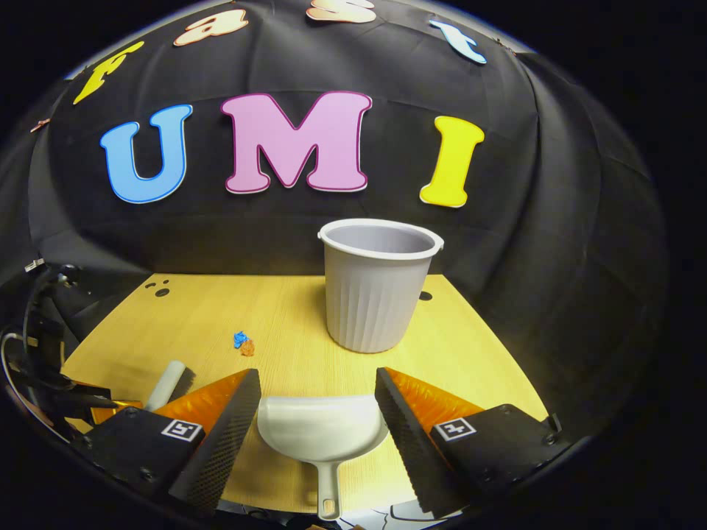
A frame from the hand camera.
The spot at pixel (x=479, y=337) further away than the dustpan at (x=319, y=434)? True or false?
true
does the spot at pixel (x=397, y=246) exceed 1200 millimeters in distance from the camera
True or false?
false
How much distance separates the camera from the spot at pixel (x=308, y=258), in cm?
68.0 centimeters
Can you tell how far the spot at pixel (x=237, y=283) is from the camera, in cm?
65.4 centimeters
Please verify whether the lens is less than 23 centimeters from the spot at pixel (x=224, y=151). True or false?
false
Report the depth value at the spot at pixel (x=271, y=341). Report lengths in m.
0.454 meters
